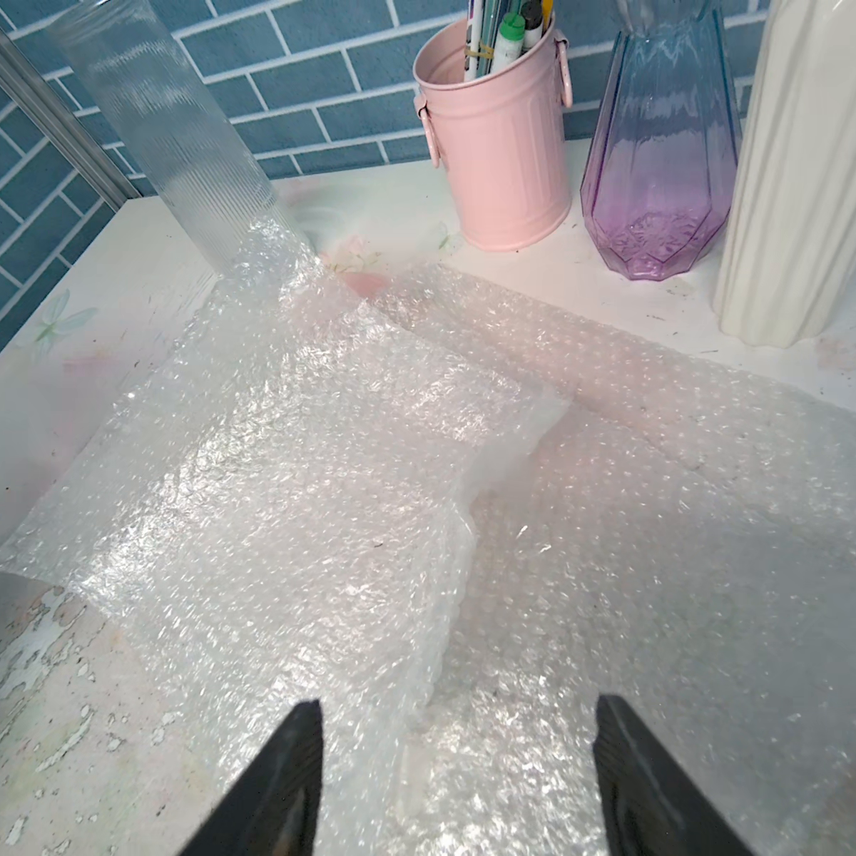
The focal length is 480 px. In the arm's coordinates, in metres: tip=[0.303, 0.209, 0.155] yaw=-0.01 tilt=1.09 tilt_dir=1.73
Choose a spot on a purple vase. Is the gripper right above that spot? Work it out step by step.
Purple vase: at (664, 144)
Spot straight below the gripper: (546, 761)
Gap right in the picture ≈ 0.102 m
Gap up in the picture ≈ 0.258 m
Picture right, in the arm's axes = (cos(yaw), sin(yaw)) = (cos(-0.01), sin(-0.01)) = (1.000, -0.010)
Picture up, in the arm's axes = (-sin(yaw), cos(yaw)) = (0.010, 1.000)
Move = gap right × picture right + gap up × picture up = 0.102 × (1.000, -0.010) + 0.258 × (0.010, 1.000) = (0.105, 0.257) m
New position = tip + move = (0.303, 0.209) + (0.105, 0.257) = (0.408, 0.466) m
Length of the move = √(0.105² + 0.257²) = 0.278 m
Lined up (within 0.02 m)? 0.278 ≥ 0.02, so no
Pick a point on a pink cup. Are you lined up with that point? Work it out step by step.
Pink cup: at (493, 120)
Spot straight below the gripper: (546, 761)
Gap right in the picture ≈ 0.014 m (as if seen from straight overhead; perspective puts the point's pixel left of the landing spot)
Gap up in the picture ≈ 0.316 m
Picture right, in the arm's axes = (cos(yaw), sin(yaw)) = (cos(-0.01), sin(-0.01)) = (1.000, -0.010)
Picture up, in the arm's axes = (-sin(yaw), cos(yaw)) = (0.010, 1.000)
Move = gap right × picture right + gap up × picture up = 0.014 × (1.000, -0.010) + 0.316 × (0.010, 1.000) = (0.017, 0.316) m
New position = tip + move = (0.303, 0.209) + (0.017, 0.316) = (0.320, 0.525) m
Length of the move = √(0.017² + 0.316²) = 0.316 m
Lined up (within 0.02 m)? 0.316 ≥ 0.02, so no
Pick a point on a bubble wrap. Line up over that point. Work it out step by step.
Bubble wrap: at (255, 518)
Spot straight below the gripper: (546, 761)
Gap right in the picture ≈ -0.178 m
Gap up in the picture ≈ 0.128 m
Picture right, in the arm's axes = (cos(yaw), sin(yaw)) = (cos(-0.01), sin(-0.01)) = (1.000, -0.010)
Picture up, in the arm's axes = (-sin(yaw), cos(yaw)) = (0.010, 1.000)
Move = gap right × picture right + gap up × picture up = -0.178 × (1.000, -0.010) + 0.128 × (0.010, 1.000) = (-0.177, 0.130) m
New position = tip + move = (0.303, 0.209) + (-0.177, 0.130) = (0.126, 0.339) m
Length of the move = √((-0.177)² + 0.130²) = 0.220 m
Lined up before moving (within 0.02 m)? 0.220 ≥ 0.02, so no
